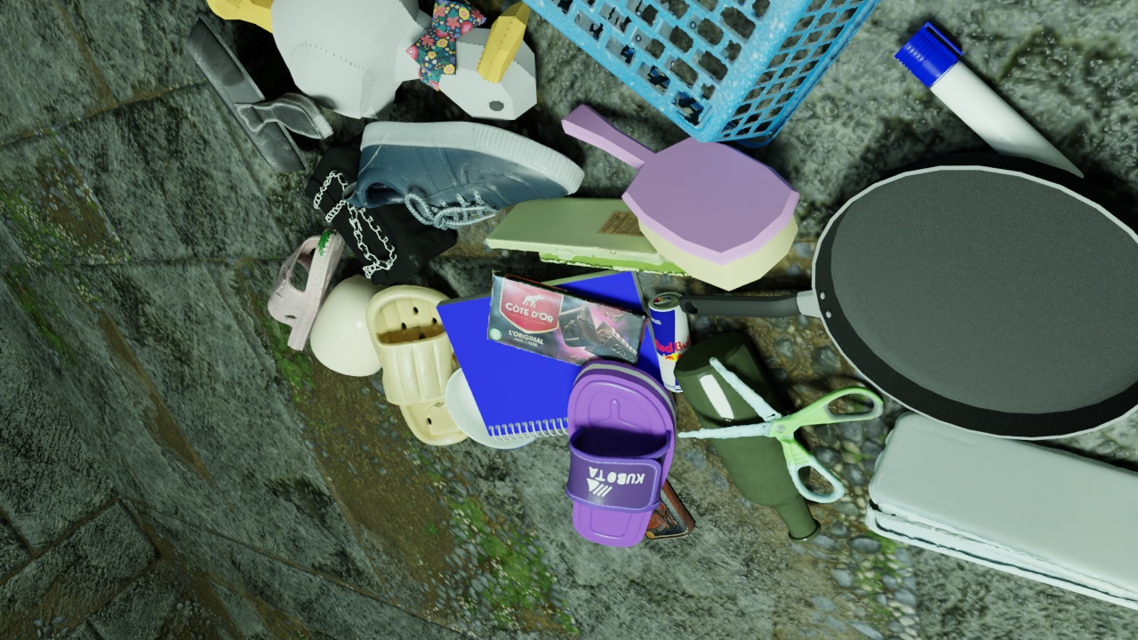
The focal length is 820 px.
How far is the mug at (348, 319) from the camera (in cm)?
99.3
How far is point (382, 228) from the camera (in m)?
0.809
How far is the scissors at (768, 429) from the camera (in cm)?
68.6
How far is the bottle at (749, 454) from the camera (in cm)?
73.8
